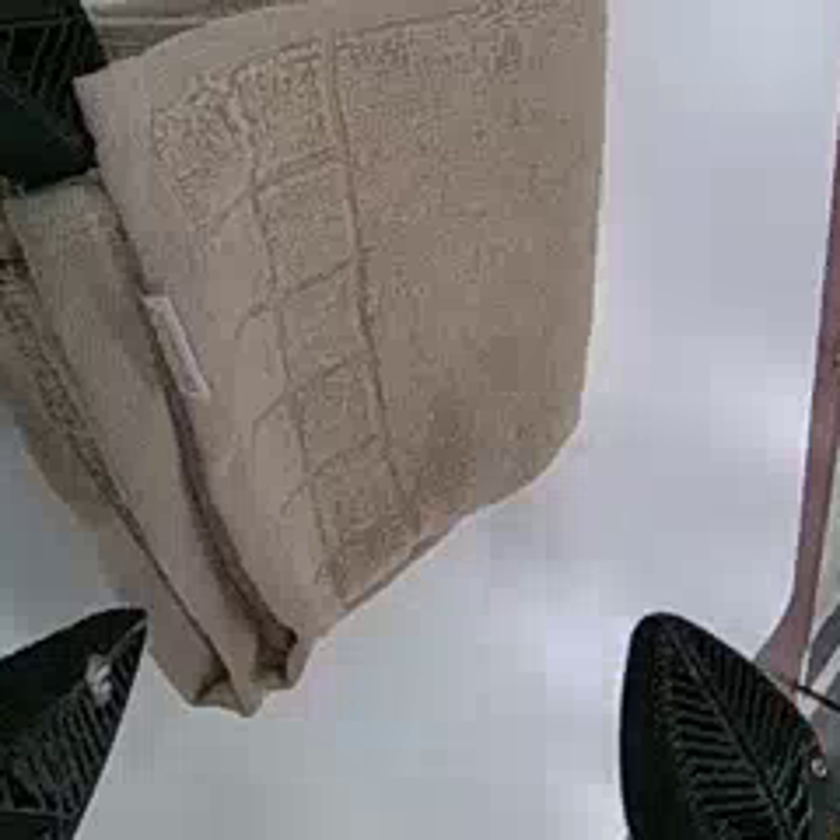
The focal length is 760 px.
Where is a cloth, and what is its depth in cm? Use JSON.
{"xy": [274, 320], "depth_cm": 19.9}
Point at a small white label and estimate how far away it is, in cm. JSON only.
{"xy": [173, 337], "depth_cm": 17.2}
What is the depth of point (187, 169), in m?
0.164
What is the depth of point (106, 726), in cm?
16.1
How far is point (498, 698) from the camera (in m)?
0.434
